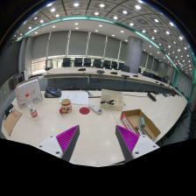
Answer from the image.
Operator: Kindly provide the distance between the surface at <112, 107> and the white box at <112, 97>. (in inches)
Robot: 4.1 inches
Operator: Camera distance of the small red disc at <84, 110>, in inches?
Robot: 25.1 inches
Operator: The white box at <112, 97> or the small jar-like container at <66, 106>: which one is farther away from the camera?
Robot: the white box
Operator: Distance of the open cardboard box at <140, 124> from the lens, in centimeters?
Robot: 54.4 centimeters
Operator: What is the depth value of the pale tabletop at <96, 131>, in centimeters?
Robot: 47.7 centimeters
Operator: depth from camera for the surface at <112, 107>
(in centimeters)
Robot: 68.5 centimeters
